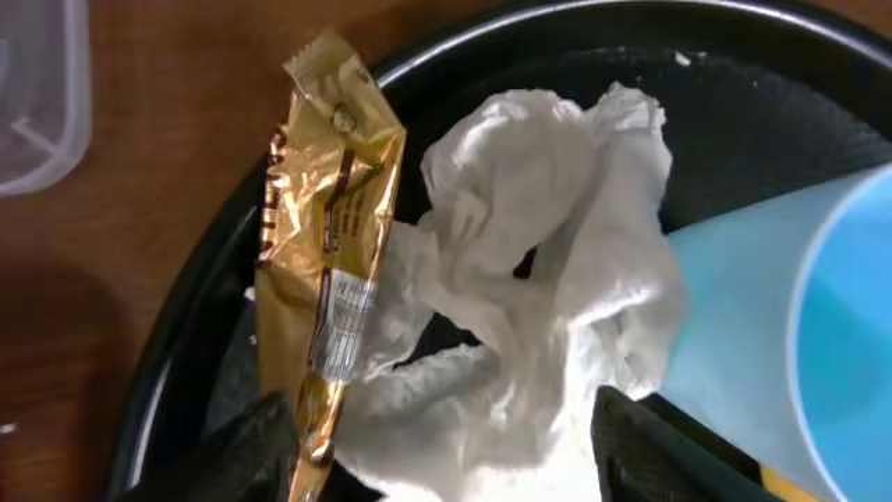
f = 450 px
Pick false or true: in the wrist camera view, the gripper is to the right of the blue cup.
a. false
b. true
a. false
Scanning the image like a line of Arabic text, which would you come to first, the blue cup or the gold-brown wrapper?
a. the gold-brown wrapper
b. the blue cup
b. the blue cup
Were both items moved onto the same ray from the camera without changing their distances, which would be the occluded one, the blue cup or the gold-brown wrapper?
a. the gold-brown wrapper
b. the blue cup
a. the gold-brown wrapper
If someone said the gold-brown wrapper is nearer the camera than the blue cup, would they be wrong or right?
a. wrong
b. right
a. wrong
